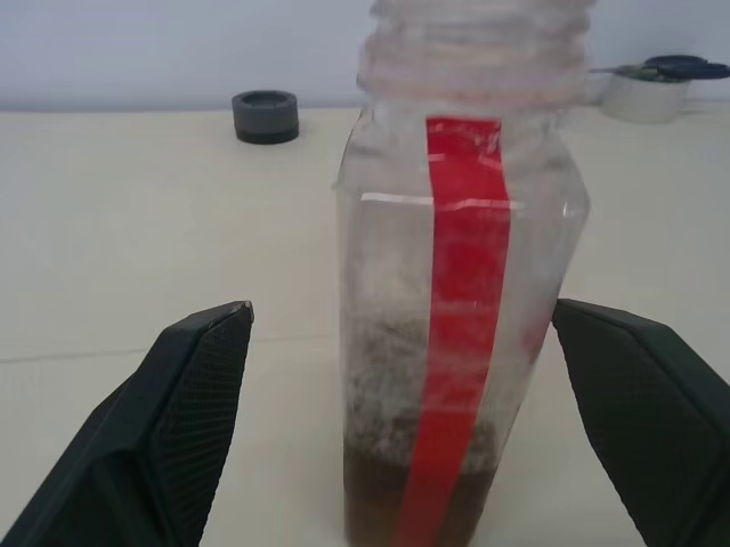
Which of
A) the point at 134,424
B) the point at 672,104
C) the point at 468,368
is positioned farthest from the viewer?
the point at 672,104

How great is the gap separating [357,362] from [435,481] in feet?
0.13

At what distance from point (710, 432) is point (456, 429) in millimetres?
47

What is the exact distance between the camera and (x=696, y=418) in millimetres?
60

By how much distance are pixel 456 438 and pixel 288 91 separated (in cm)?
47.7

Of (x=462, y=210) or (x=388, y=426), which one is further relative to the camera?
(x=388, y=426)

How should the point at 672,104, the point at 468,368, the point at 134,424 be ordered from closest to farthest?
the point at 134,424 → the point at 468,368 → the point at 672,104

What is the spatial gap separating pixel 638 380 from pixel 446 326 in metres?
0.03

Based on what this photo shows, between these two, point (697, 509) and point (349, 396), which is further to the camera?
point (349, 396)

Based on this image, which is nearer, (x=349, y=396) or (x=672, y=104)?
(x=349, y=396)

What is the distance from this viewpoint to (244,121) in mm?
414

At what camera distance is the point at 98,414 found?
2.43 inches

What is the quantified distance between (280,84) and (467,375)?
0.48m

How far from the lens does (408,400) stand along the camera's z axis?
93 millimetres

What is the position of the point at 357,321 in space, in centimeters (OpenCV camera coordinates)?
(-0.2, 0.8, 8.3)

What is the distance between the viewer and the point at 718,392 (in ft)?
0.20

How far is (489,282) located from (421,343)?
0.056 feet

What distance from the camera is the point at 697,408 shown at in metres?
0.06

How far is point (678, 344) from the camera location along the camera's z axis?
0.234 feet

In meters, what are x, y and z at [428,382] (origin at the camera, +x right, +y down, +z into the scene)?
(0.012, 0.020, 0.086)

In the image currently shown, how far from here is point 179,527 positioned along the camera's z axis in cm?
6.3

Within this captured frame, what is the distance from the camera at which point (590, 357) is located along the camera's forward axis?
0.282 feet

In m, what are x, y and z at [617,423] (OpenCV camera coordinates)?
(0.043, 0.025, 0.076)
